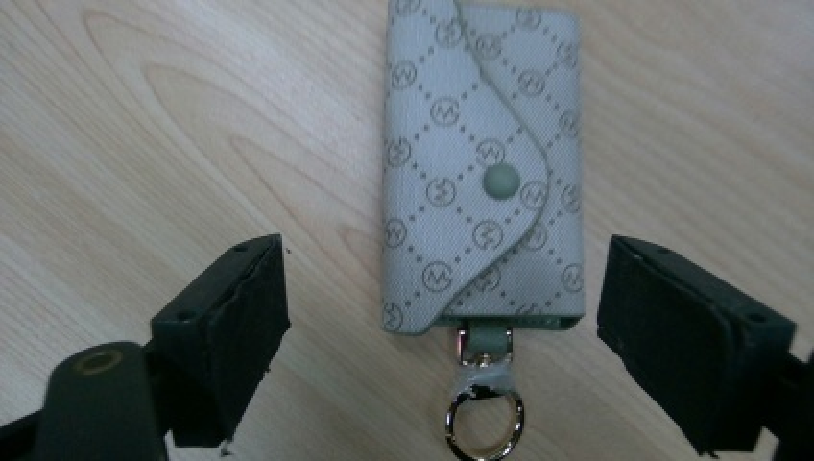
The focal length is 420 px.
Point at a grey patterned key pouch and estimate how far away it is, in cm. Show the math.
Location: (484, 191)
Endpoints: (384, 229), (580, 229)
Span in the image = 580 - 384 = 196 px
True span ≈ 6.0 cm
Depth = focal length × true span / span in the image = 420 × 6.0 / 196 = 12.9 cm
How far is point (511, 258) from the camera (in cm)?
12.3
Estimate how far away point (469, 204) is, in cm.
12.0
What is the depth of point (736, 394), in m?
0.061
